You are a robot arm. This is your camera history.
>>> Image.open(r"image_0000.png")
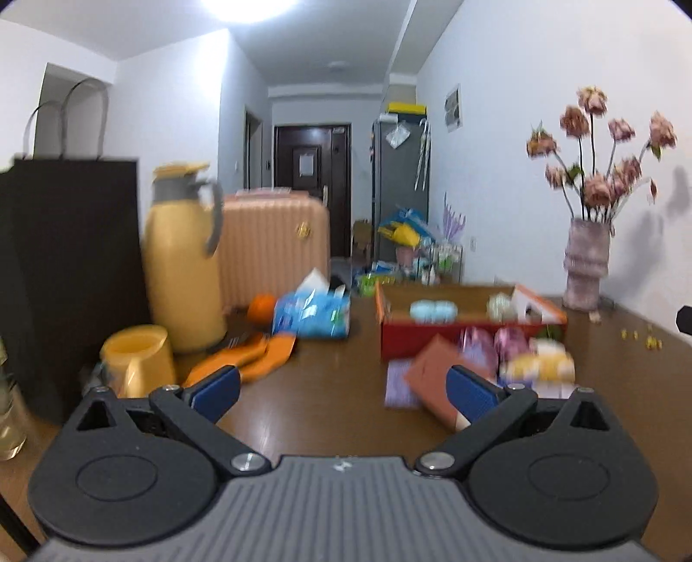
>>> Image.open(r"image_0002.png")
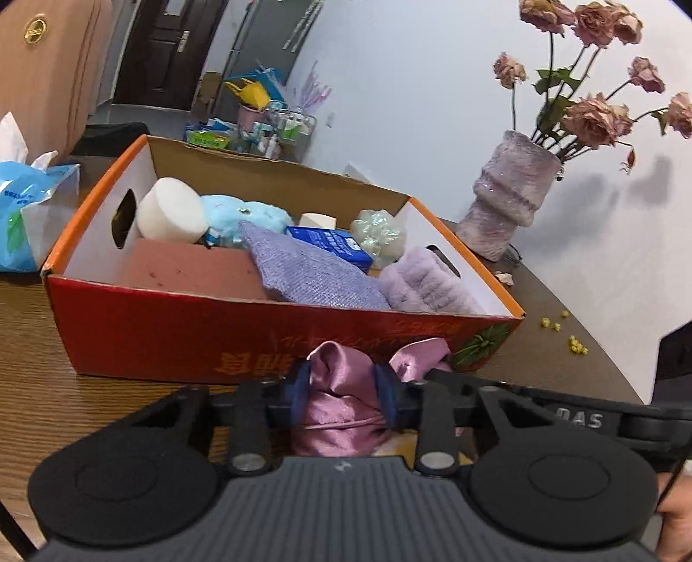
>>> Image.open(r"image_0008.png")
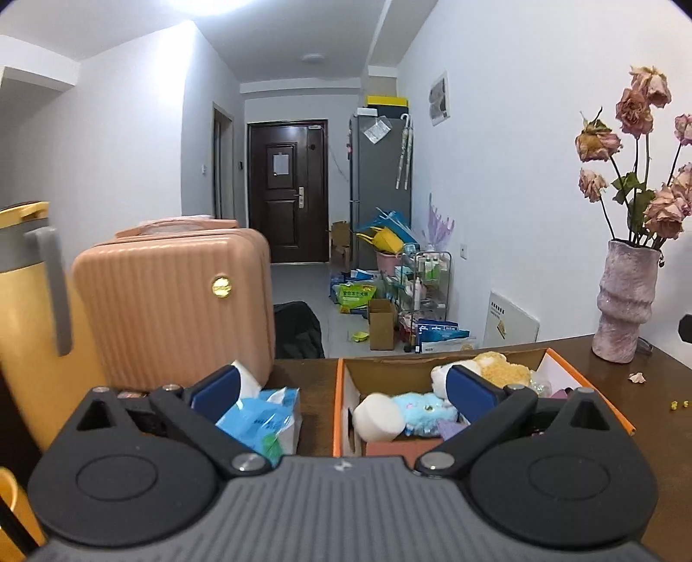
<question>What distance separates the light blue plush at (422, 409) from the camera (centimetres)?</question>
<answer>37.0</answer>
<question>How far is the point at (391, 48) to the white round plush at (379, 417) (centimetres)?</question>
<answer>334.7</answer>
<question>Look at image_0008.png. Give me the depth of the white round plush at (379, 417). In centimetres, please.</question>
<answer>34.5</answer>
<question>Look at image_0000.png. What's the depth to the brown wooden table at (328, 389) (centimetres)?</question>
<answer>41.7</answer>
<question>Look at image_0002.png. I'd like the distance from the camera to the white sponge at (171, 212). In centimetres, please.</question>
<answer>21.2</answer>
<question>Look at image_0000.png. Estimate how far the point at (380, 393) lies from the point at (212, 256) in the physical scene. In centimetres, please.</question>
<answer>34.4</answer>
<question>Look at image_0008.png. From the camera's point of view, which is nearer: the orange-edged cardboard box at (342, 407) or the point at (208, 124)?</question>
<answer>orange-edged cardboard box at (342, 407)</answer>
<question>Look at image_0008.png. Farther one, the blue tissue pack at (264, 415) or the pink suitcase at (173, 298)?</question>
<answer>pink suitcase</answer>
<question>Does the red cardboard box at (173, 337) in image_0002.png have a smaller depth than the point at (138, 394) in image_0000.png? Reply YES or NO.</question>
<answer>YES.</answer>
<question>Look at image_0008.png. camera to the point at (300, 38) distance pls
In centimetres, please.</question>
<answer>255.7</answer>
